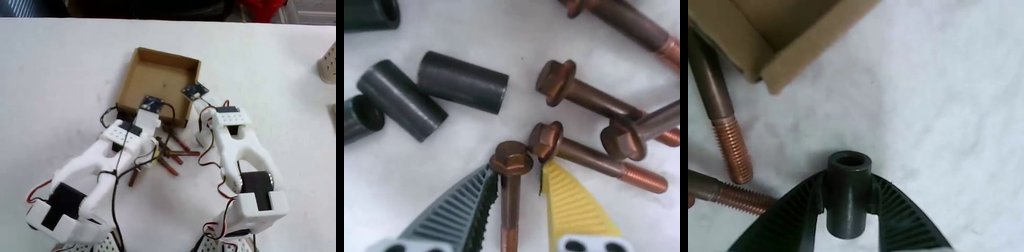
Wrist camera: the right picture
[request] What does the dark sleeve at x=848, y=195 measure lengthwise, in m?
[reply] 0.04m
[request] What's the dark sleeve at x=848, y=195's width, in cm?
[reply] 2cm
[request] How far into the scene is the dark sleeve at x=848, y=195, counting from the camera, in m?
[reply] 0.11m
